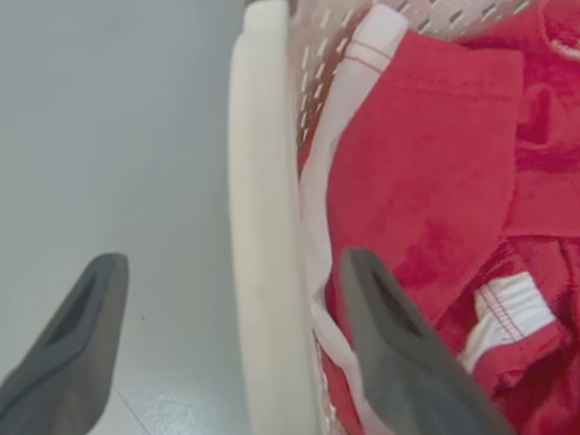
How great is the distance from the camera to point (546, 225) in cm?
18.3

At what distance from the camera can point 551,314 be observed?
181 mm

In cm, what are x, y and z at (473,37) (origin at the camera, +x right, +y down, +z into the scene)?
(6.4, -6.3, 19.1)

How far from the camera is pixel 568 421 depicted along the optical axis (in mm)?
176

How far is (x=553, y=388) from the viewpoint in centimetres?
18.1

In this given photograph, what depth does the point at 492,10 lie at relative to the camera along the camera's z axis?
0.187 meters

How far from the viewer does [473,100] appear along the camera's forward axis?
165 millimetres

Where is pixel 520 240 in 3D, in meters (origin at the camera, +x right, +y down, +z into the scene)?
(0.076, 0.008, 0.186)

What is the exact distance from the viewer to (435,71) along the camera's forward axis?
16.3 centimetres

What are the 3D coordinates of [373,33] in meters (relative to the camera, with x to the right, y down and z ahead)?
(0.024, -0.053, 0.154)

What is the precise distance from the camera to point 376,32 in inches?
6.09

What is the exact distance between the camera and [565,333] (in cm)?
18.5
